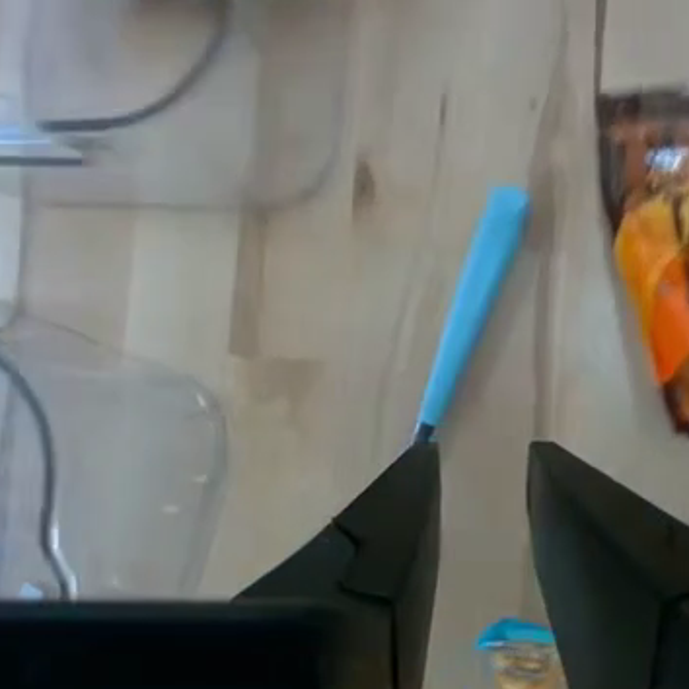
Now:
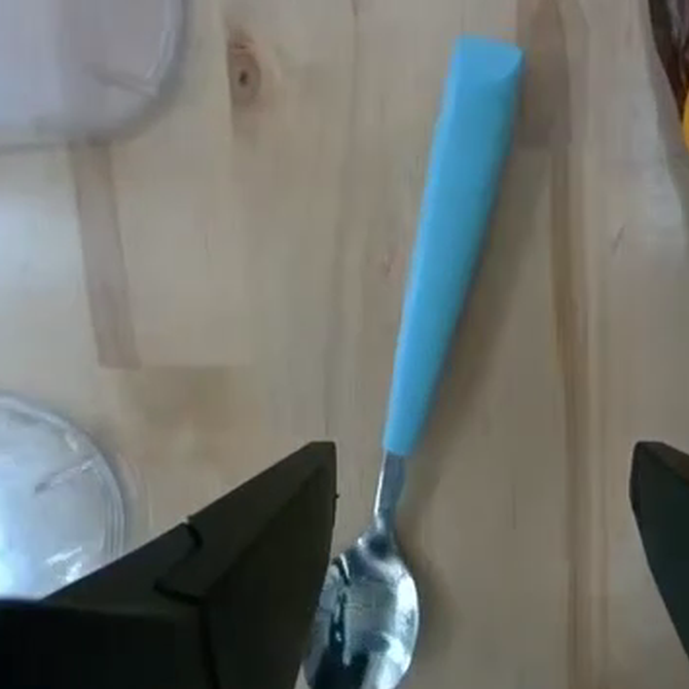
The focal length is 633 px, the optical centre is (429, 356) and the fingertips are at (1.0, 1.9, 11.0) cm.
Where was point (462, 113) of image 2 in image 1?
[491, 228]
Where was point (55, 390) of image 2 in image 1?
[192, 365]
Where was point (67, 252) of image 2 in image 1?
[224, 277]
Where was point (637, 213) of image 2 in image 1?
[587, 291]
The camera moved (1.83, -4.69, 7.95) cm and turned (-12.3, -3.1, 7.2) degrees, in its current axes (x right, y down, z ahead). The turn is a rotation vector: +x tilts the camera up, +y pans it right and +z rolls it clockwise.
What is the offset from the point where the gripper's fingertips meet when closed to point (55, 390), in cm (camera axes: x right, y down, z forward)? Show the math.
Same point in image 1: (192, 365)
Lens distortion: small
With the camera's turn undone = (192, 365) rotated by (12.3, 3.1, -7.2) degrees = (222, 257)
Disparity in x = 222 - 55 = 167 px
Pixels from centre = 222 - 429 = -207 px
Depth = (focal length * move right - pixels from centre * move ahead) / disparity = (633 * 1.83 - (-207) * 7.95) / 167 = (1158.39 - (-1645.65)) / 167 = 2804.04 / 167 = 16.8 cm
Right of the camera = (x - centre x) * depth / focal length = (55 - 429) * 16.8 / 633 = -9.9 cm
Down from the camera = (y - centre y) * depth / focal length = (390 - 356) * 16.8 / 633 = 0.9 cm
From the fingertips = (right, down, depth) - fingertips = (-9.9, 0.9, 16.8) - (1.0, 1.9, 11.0) = (-10.9, -1.0, 5.8) cm
Would the fingertips close on that exact spot? no
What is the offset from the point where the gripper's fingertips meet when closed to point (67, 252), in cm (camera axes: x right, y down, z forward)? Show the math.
Same point in image 1: (224, 277)
Lens distortion: small
With the camera's turn undone = (224, 277) rotated by (12.3, 3.1, -7.2) degrees = (235, 162)
Disparity in x = 235 - 67 = 168 px
Pixels from centre = 235 - 429 = -194 px
Depth = (focal length * move right - pixels from centre * move ahead) / disparity = (633 * 1.83 - (-194) * 7.95) / 168 = (1158.39 - (-1542.3)) / 168 = 2700.69 / 168 = 16.1 cm
Right of the camera = (x - centre x) * depth / focal length = (67 - 429) * 16.1 / 633 = -9.2 cm
Down from the camera = (y - centre y) * depth / focal length = (252 - 356) * 16.1 / 633 = -2.6 cm
From the fingertips = (right, down, depth) - fingertips = (-9.2, -2.6, 16.1) - (1.0, 1.9, 11.0) = (-10.2, -4.5, 5.1) cm
Would the fingertips close on that exact spot? no
